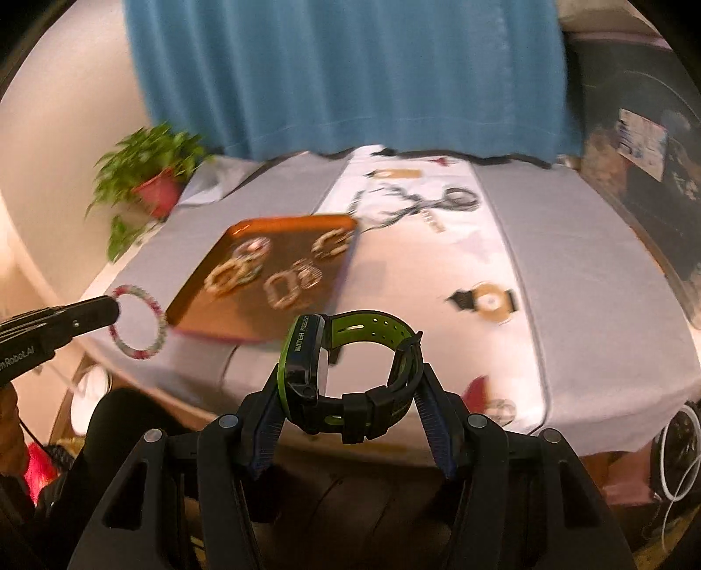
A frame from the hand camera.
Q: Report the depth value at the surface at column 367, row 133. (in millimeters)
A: 663
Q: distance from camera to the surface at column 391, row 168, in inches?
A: 23.5
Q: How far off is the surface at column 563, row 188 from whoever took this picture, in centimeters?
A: 45.2
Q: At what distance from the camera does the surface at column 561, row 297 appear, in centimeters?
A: 25.7
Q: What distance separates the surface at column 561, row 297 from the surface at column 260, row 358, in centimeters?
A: 36.0
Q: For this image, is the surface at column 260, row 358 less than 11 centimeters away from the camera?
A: no
